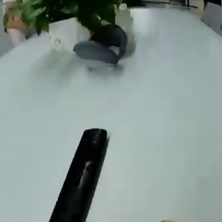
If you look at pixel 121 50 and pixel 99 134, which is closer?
pixel 99 134

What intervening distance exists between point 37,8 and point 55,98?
9.64 inches

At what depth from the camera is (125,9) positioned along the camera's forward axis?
0.435 m

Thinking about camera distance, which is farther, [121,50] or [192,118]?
[121,50]

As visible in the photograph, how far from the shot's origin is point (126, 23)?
18.44 inches

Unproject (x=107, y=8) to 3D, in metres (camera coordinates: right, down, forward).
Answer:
(0.005, -0.279, 0.395)

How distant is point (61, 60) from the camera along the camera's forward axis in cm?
50.9

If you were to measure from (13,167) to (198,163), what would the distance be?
28.7 centimetres

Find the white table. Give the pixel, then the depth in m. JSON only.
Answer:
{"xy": [197, 133], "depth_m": 0.242}

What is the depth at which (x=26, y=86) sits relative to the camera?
1.390ft

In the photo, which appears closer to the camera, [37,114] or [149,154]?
[149,154]

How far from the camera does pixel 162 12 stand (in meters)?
1.002

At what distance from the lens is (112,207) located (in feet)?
0.574

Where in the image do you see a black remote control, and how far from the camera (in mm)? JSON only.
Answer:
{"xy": [80, 179], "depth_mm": 196}

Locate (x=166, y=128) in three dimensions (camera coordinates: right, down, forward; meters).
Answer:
(0.090, 0.025, 0.256)

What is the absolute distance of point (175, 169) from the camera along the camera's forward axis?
0.666 feet

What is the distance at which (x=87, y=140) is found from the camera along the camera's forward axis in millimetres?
240

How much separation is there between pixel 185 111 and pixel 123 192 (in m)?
0.180

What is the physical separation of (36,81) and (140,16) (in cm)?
80.3
